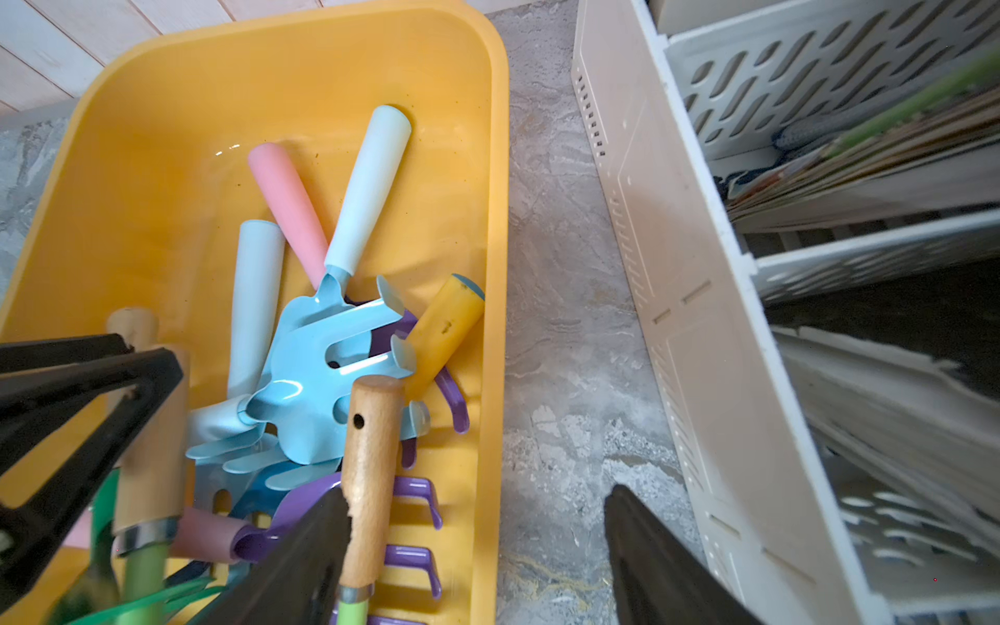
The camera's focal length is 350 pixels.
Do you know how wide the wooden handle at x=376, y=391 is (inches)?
Around 0.8 inches.

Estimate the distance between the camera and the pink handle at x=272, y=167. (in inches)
Around 8.5 inches.

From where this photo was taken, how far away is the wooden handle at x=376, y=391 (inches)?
Around 5.8 inches.

